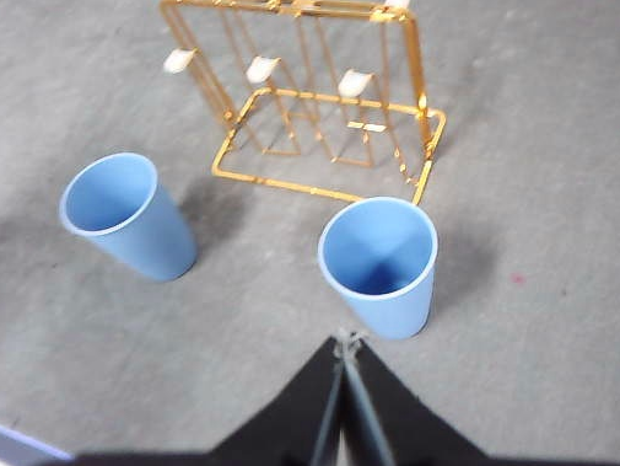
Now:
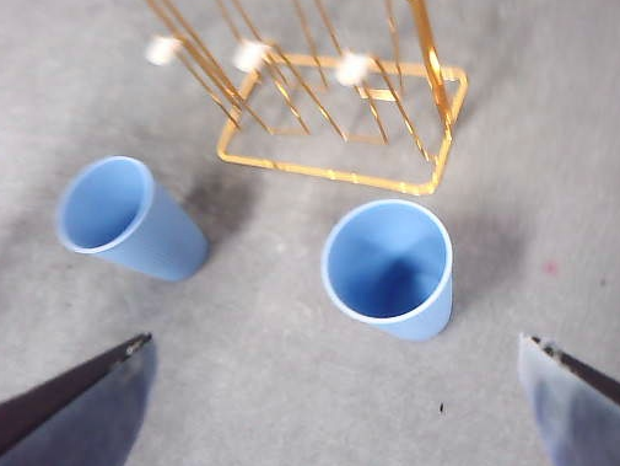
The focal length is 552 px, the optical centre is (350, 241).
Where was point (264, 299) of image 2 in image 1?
[250, 300]
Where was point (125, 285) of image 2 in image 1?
[111, 285]
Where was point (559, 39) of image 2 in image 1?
[525, 90]
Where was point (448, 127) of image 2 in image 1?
[428, 156]
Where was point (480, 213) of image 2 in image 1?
[456, 230]
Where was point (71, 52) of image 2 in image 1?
[73, 72]
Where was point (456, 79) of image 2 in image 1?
[436, 116]
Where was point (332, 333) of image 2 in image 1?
[315, 333]
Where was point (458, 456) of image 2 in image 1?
hidden
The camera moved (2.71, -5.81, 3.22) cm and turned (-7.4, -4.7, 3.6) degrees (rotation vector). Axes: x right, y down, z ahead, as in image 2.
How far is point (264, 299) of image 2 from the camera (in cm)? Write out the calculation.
Same point in image 1: (250, 300)
Lens distortion: small
With the camera's turn undone = (250, 300) rotated by (7.4, 4.7, -3.6) degrees = (298, 233)
Shift in y = 233 − 299 = -66 px
Pixels from centre = 233 − 241 = -8 px
Depth = (focal length × move down − pixels from centre × move ahead) / shift = (552 × (-5.81) − (-8) × 3.22) / (-66) = (-3207.12 − (-25.76)) / (-66) = -3181.36 / (-66) = 48.2 cm
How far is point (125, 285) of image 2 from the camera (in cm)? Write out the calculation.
Same point in image 1: (111, 285)
Lens distortion: small
With the camera's turn undone = (111, 285) rotated by (7.4, 4.7, -3.6) degrees = (165, 226)
Shift in y = 226 − 285 = -59 px
Pixels from centre = 226 − 241 = -15 px
Depth = (focal length × move down − pixels from centre × move ahead) / shift = (552 × (-5.81) − (-15) × 3.22) / (-59) = (-3207.12 − (-48.3)) / (-59) = -3158.82 / (-59) = 53.5 cm
